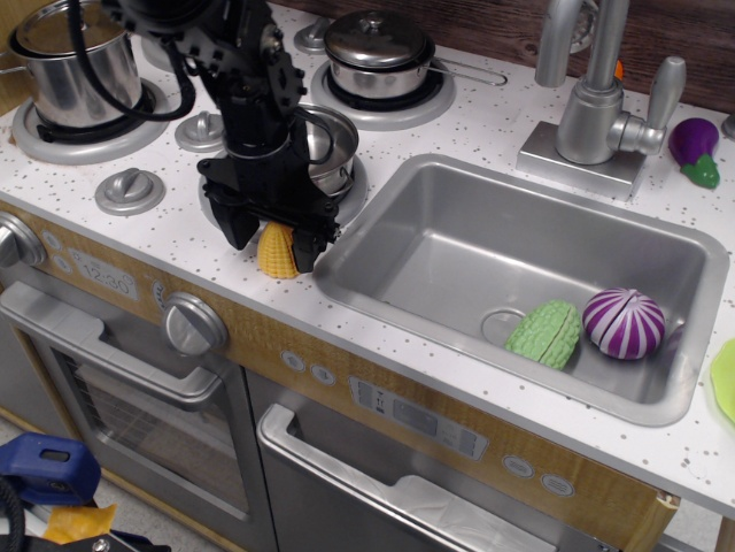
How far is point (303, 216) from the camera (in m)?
0.45
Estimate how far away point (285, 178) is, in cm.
43.9
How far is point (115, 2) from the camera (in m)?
0.30
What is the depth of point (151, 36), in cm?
32.4
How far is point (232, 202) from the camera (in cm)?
46.9
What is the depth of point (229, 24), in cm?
32.6
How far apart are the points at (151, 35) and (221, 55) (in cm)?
3.2
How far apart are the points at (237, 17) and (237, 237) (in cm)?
19.4
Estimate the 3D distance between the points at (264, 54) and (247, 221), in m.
0.17
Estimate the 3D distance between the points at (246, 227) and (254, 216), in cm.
1.1
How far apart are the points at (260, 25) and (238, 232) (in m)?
0.18
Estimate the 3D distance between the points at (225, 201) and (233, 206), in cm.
0.7
